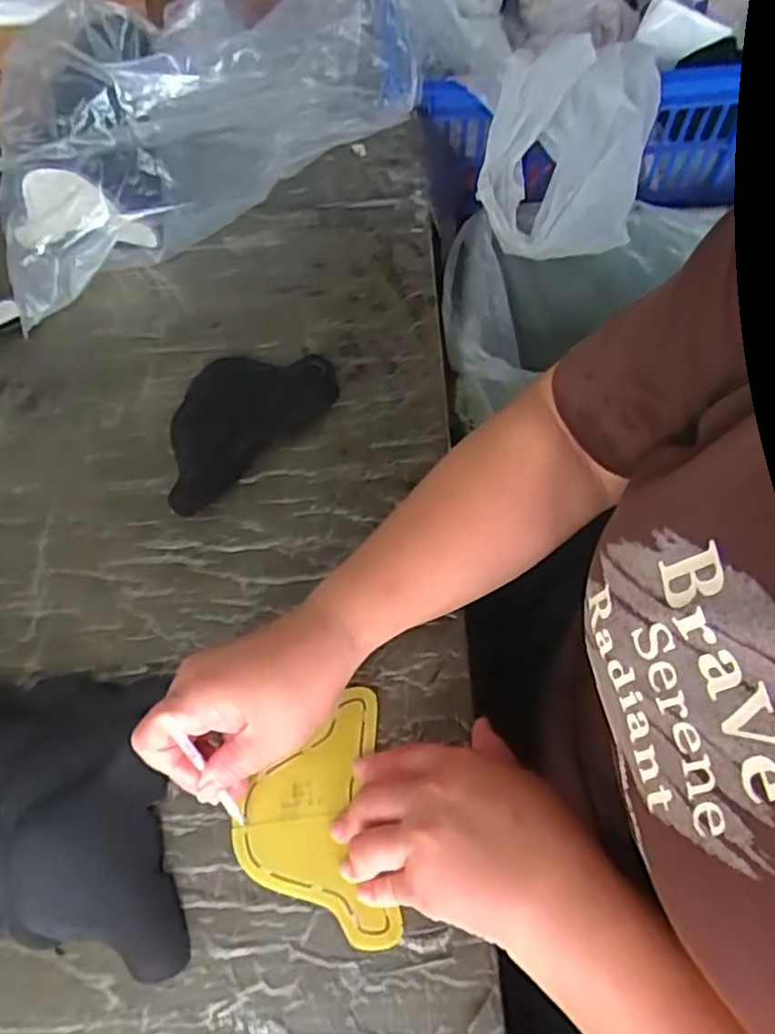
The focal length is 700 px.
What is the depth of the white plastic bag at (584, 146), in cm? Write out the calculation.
Edges: (567, 35), (567, 256)
Real size ~ 21.4 cm
Size in the image = 256 - 35 = 221 px
Distance from the camera = focal length * real size / size in the image = 700 * 21.4 / 221 = 67.8 cm
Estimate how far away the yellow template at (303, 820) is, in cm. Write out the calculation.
Edges: (349, 686), (381, 951)
Real size ~ 15.8 cm
Size in the image = sqrt((381 - 349)**2 + (951 - 686)**2) = 267 px
Distance from the camera = focal length * real size / size in the image = 700 * 15.8 / 267 = 41.4 cm
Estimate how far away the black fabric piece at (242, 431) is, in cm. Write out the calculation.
Edges: (167, 498), (334, 367)
Real size ~ 17.0 cm
Size in the image = sqrt((334 - 167)**2 + (498 - 367)**2) = 212 px
Distance from the camera = focal length * real size / size in the image = 700 * 17.0 / 212 = 56.1 cm
